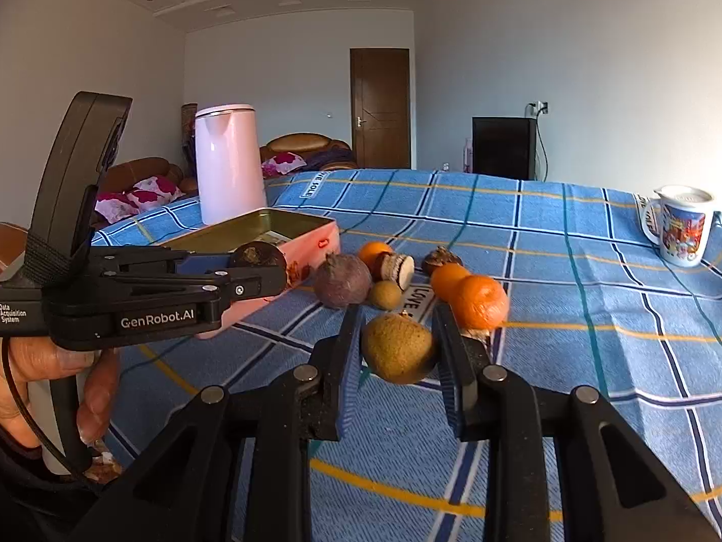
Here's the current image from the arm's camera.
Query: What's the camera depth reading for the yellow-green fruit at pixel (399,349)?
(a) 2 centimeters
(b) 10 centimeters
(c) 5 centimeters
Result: (b)
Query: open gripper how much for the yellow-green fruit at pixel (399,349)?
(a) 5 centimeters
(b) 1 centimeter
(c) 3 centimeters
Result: (c)
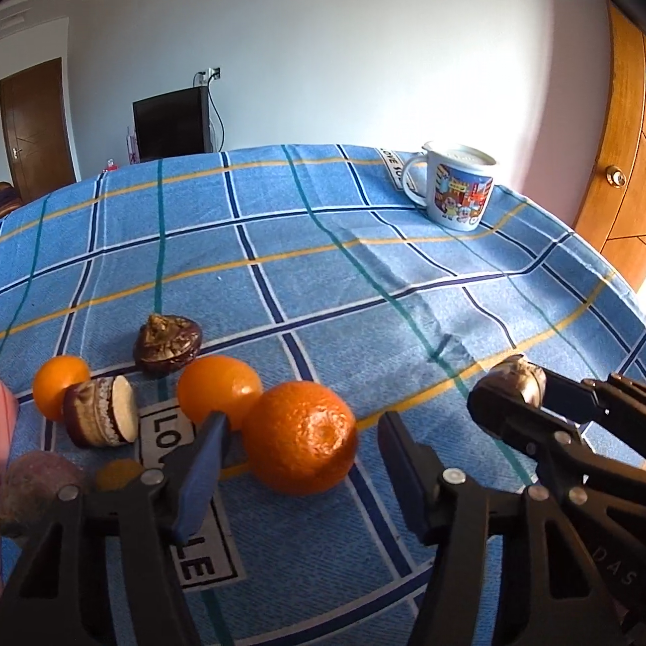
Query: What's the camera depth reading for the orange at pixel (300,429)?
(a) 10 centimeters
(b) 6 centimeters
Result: (a)
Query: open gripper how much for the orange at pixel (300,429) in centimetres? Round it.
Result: 4 centimeters
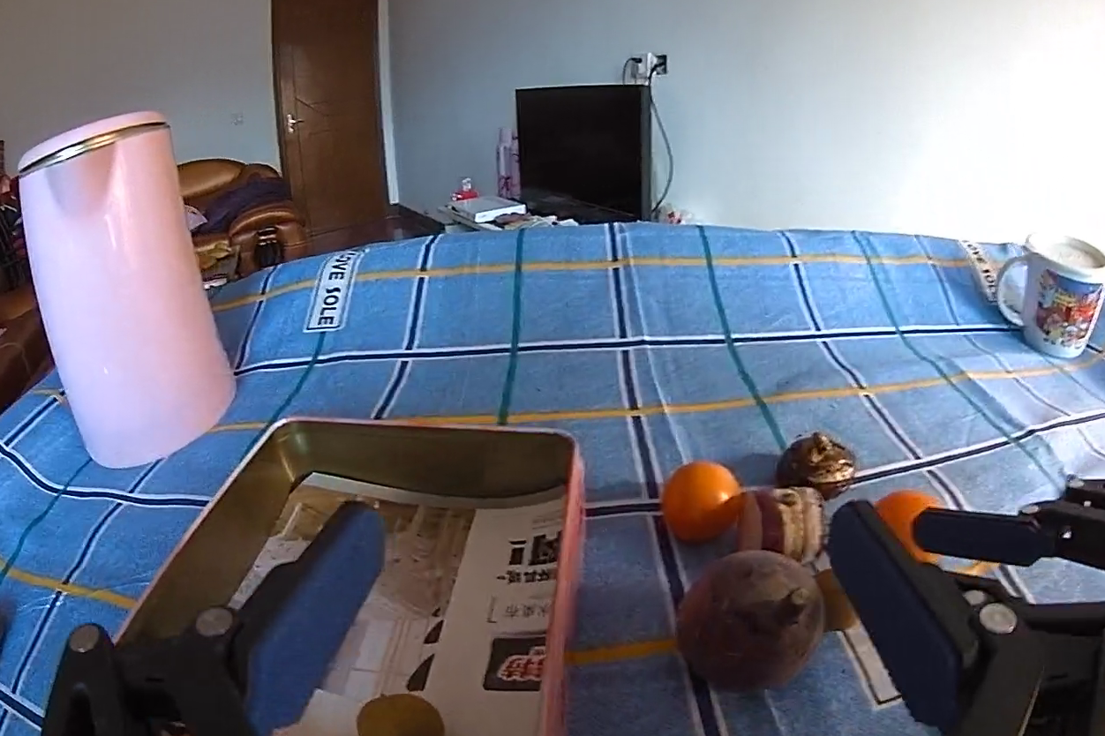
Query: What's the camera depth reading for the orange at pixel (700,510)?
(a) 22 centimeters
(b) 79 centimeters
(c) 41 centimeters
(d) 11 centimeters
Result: (a)
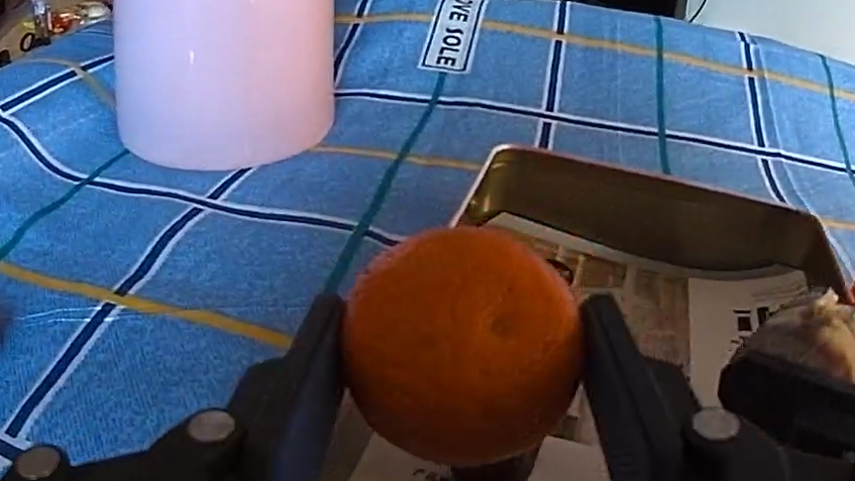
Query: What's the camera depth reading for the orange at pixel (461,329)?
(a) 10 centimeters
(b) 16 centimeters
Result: (a)
